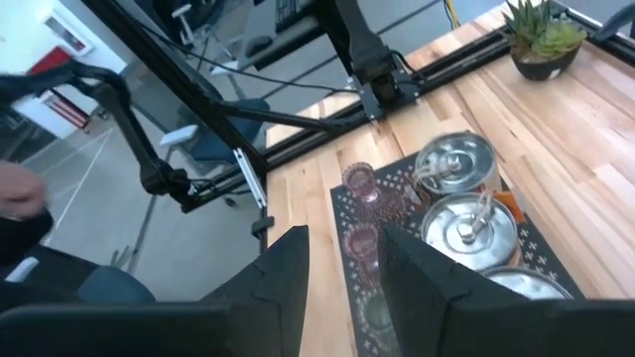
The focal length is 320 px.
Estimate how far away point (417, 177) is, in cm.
33.7
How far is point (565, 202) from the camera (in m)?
0.454
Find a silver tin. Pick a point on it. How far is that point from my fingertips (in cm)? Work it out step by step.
Where the fingertips would meet: at (345, 235), depth: about 10.9 cm
Silver tin: at (481, 249), depth: about 26.2 cm
Ahead = object depth - fingertip depth = 26.2 - 10.9 = 15.3 cm
Right of the fingertips: about 12.7 cm
Down from the fingertips: about 3.8 cm
Total distance = sqrt(ahead^2 + right^2 + down^2) = sqrt(15.3^2 + 12.7^2 + 3.8^2) = 20.2 cm
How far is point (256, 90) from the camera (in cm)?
305.3
